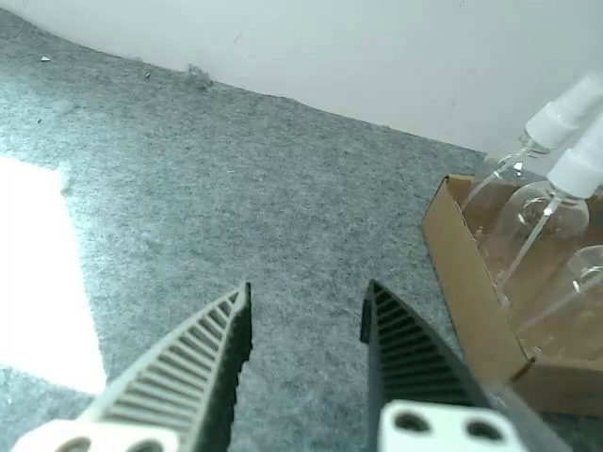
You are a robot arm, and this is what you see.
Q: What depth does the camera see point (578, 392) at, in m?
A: 0.220 m.
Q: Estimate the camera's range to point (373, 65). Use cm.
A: 43.9 cm.
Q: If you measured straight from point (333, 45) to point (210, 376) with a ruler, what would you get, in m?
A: 0.412 m.
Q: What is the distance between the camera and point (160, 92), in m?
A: 0.448 m.
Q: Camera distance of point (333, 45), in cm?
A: 43.4 cm.
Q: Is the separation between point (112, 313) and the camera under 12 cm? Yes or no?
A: No.
